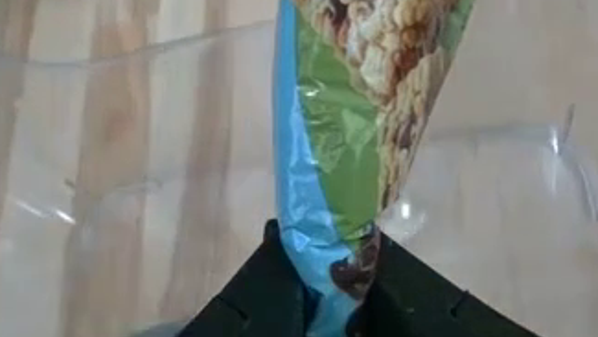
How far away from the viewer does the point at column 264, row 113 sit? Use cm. About 28cm.
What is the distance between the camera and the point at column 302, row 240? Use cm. About 8cm.
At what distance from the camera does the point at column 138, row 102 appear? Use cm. About 31cm.
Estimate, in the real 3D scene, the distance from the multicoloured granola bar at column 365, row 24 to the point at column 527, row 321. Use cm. About 18cm.
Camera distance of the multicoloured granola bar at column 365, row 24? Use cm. About 8cm.
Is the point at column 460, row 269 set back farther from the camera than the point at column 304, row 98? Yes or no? Yes.
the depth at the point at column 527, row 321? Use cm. About 22cm.
